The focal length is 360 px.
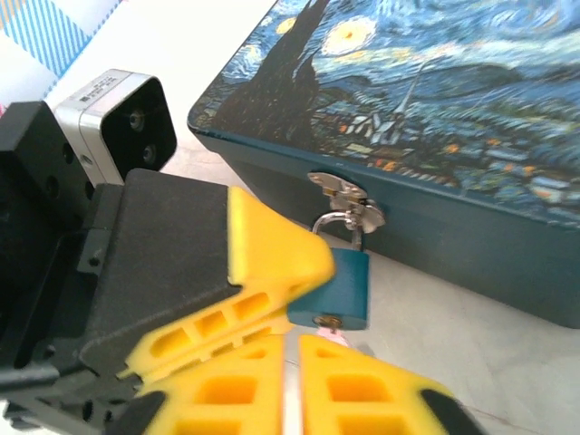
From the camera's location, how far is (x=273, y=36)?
17.2 centimetres

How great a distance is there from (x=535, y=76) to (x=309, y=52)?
87mm

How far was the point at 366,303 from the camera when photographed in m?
0.111

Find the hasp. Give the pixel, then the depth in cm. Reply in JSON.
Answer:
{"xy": [349, 201], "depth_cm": 12.8}

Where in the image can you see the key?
[333, 336]

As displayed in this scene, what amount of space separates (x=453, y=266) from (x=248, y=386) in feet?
0.320

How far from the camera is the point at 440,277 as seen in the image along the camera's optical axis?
156 millimetres

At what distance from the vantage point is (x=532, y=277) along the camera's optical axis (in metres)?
0.110

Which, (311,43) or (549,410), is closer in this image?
(549,410)

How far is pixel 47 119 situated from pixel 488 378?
0.174 m

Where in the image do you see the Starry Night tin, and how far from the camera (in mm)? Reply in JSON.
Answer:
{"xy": [471, 109], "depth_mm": 105}

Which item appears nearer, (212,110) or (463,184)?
(463,184)

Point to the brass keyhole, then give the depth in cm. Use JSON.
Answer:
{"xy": [323, 320], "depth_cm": 11.2}

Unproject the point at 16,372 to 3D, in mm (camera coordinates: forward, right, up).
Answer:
(82, -62, -36)

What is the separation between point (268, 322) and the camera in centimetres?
11.3

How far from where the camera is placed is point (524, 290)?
121 millimetres

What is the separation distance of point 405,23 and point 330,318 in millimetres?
113

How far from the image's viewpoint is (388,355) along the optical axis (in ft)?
0.513

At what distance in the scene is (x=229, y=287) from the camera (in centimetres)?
8.7

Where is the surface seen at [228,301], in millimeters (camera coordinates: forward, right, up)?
(91, -15, -21)

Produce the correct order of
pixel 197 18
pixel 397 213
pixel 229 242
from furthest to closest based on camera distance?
pixel 197 18 → pixel 397 213 → pixel 229 242
